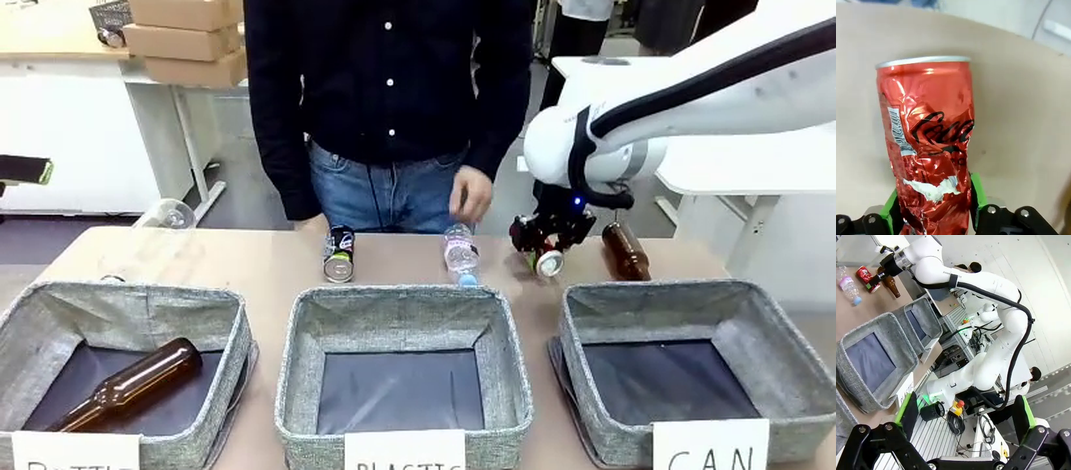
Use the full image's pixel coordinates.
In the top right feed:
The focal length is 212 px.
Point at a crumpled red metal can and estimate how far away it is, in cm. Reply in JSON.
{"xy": [930, 153], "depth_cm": 10.3}
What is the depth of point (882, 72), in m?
0.096
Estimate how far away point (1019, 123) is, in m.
0.156
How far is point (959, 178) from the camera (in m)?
0.113
